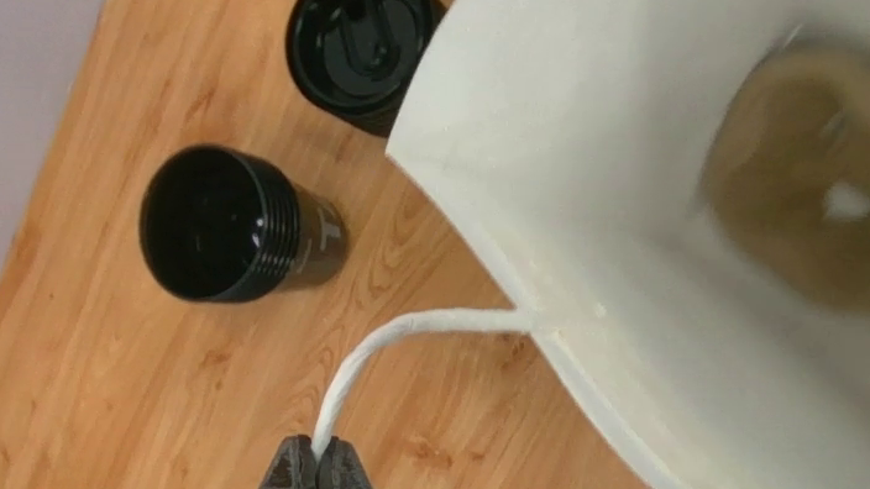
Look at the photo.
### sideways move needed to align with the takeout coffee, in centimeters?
My estimate is 2.2 cm to the right.

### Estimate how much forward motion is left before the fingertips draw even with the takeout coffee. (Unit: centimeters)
36.0 cm or so.

